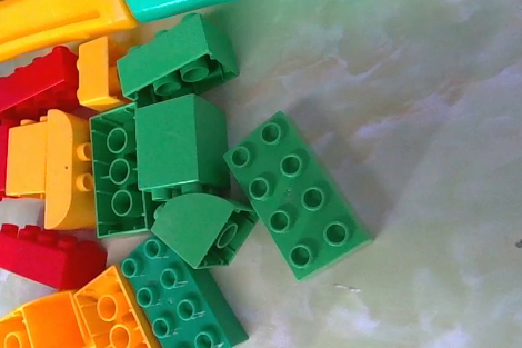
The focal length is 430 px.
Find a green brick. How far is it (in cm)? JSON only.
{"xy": [206, 227], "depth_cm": 17.9}
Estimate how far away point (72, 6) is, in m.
0.216
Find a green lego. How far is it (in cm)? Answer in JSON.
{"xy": [312, 224], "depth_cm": 17.0}
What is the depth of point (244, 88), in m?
0.209
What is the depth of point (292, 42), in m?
0.199
